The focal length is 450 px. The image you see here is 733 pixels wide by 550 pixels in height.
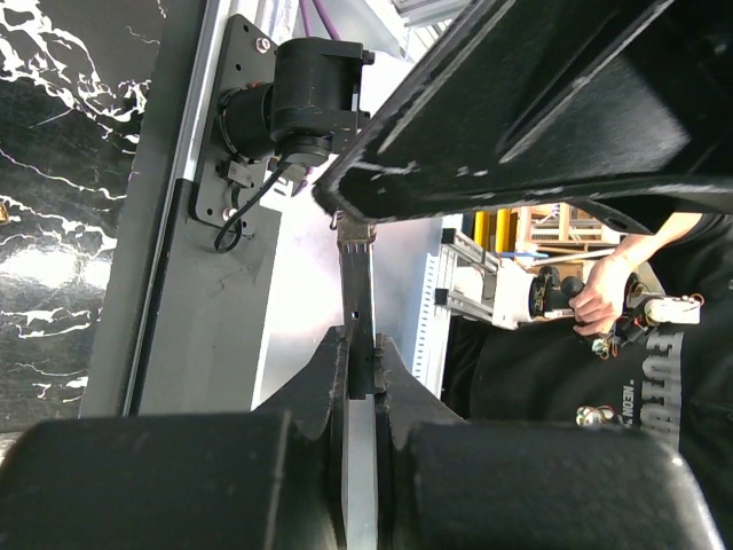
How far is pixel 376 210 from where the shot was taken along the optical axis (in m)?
0.097

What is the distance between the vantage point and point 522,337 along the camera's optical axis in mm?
1146

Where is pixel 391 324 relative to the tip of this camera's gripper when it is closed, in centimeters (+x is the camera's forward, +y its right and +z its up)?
(54.0, 3.7, -5.1)

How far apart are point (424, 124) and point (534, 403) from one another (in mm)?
1136

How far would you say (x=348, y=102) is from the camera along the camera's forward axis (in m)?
0.329

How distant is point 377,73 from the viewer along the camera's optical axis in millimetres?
350

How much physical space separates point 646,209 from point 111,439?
171 millimetres

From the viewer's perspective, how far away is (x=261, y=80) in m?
0.439

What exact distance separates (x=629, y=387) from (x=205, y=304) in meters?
1.062

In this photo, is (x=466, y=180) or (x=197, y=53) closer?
(x=466, y=180)

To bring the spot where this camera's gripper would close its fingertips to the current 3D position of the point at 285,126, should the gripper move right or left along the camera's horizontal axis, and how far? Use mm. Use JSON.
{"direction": "left", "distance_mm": 59}

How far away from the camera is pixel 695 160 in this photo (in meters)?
0.100

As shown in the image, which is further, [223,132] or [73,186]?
[223,132]

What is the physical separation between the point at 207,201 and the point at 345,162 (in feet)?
1.109

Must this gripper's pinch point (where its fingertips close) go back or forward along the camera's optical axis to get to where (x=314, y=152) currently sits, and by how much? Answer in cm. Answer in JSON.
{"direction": "forward", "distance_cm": 18.8}

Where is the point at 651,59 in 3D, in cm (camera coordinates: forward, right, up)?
(9.3, 6.0, 4.6)

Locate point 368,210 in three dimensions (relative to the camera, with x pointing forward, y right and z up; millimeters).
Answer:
(96, 0, 15)

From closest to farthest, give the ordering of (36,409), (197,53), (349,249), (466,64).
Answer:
(466,64)
(349,249)
(36,409)
(197,53)

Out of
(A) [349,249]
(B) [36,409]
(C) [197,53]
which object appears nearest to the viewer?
(A) [349,249]

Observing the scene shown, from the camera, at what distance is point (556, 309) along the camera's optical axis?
98.9 cm

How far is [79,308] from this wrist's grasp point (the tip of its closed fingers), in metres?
0.272

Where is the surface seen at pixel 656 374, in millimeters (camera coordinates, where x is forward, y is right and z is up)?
(1065, 696, -229)

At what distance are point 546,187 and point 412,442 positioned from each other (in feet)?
0.259

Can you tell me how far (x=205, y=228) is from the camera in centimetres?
40.4

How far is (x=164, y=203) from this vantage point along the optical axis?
379 mm

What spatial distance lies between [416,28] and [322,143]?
451 millimetres

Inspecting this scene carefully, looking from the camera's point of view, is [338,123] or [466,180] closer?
[466,180]
